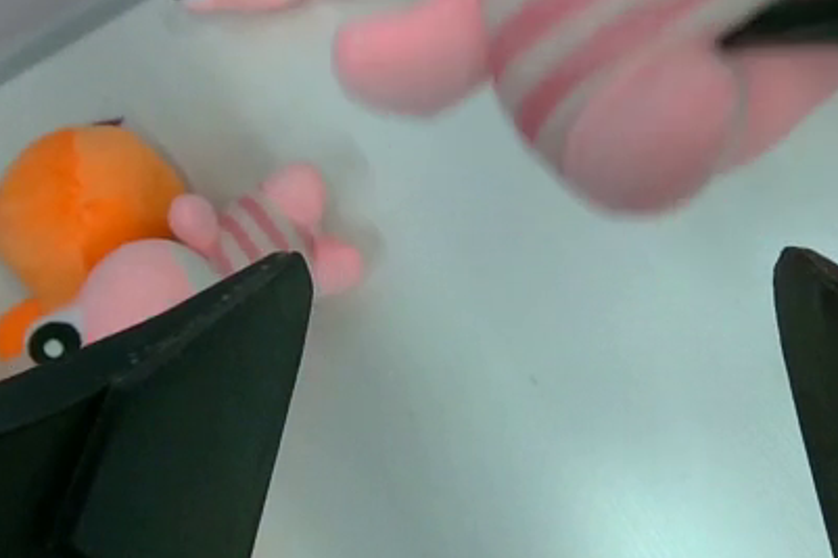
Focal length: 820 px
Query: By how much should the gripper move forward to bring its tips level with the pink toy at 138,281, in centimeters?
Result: 16.9 cm ahead.
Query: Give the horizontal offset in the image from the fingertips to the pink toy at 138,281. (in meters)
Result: My estimate is 0.231 m to the left.
